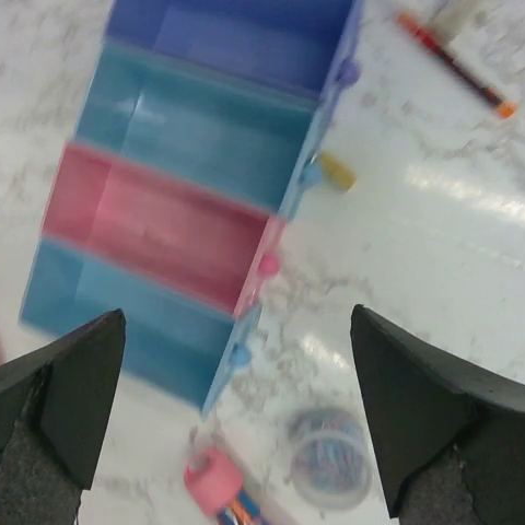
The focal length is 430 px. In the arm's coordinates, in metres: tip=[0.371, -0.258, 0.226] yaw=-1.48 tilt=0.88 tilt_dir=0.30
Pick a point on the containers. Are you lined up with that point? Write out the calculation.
Containers: pixel (201, 175)
Spot straight below the gripper: (299, 279)
Gap right in the image ~ -0.083 m
Gap up in the image ~ 0.089 m
Image right, in the arm's axes = (cos(yaw), sin(yaw)) = (cos(-1.48), sin(-1.48)) = (0.091, -0.996)
Image up, in the arm's axes = (-sin(yaw), cos(yaw)) = (0.996, 0.091)
Move = gap right * image right + gap up * image up = -0.083 * (0.091, -0.996) + 0.089 * (0.996, 0.091) = (0.081, 0.091) m
New position = tip + move = (0.371, -0.258) + (0.081, 0.091) = (0.452, -0.167) m
Length of the move = sqrt(0.081**2 + 0.091**2) = 0.122 m
Lined up (within 0.02 m)? 0.122 >= 0.02, so no
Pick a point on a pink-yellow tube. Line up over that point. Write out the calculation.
Pink-yellow tube: pixel (218, 487)
Spot straight below the gripper: (299, 279)
Gap right in the image ~ -0.061 m
Gap up in the image ~ -0.168 m
Image right, in the arm's axes = (cos(yaw), sin(yaw)) = (cos(-1.48), sin(-1.48)) = (0.091, -0.996)
Image up, in the arm's axes = (-sin(yaw), cos(yaw)) = (0.996, 0.091)
Move = gap right * image right + gap up * image up = -0.061 * (0.091, -0.996) + (-0.168) * (0.996, 0.091) = (-0.173, 0.045) m
New position = tip + move = (0.371, -0.258) + (-0.173, 0.045) = (0.198, -0.213) m
Length of the move = sqrt((-0.173)**2 + 0.045**2) = 0.179 m
Lined up before moving (within 0.02 m)? 0.179 >= 0.02, so no
